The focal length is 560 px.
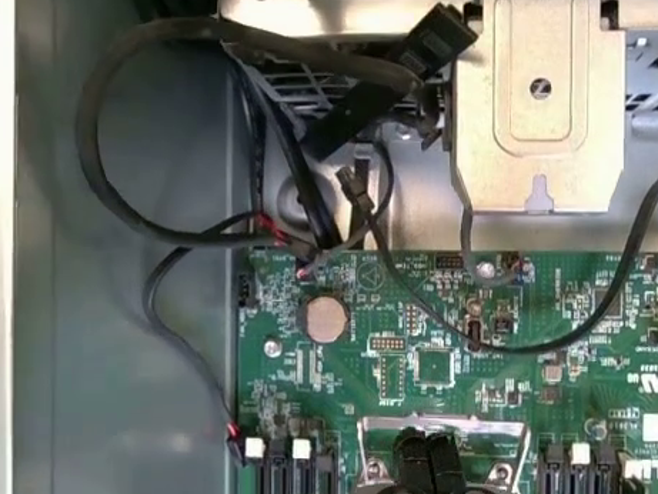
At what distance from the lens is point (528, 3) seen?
16.2 cm

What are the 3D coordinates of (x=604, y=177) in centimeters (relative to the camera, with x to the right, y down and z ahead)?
(7.9, -2.0, 15.5)

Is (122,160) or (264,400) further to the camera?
(264,400)

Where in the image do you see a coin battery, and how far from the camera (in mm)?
(326, 317), 245 mm

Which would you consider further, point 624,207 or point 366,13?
point 624,207

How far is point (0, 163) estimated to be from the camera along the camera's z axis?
11.1 centimetres

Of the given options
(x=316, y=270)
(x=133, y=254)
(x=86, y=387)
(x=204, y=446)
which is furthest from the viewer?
(x=316, y=270)

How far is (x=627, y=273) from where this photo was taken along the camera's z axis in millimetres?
211

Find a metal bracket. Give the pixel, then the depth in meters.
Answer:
(538, 92), 0.163 meters

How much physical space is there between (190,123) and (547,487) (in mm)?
206

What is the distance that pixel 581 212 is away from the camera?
0.513ft

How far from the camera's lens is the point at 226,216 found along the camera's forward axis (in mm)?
250

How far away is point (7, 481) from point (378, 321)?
16.2 cm

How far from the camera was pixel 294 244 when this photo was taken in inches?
8.68

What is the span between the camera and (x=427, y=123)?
0.195m

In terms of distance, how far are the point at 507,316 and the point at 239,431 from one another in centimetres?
12.6

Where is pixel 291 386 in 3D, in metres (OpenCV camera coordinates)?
(-0.016, 0.063, 0.252)

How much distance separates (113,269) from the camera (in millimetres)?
159

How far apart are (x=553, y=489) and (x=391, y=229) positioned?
5.28 inches
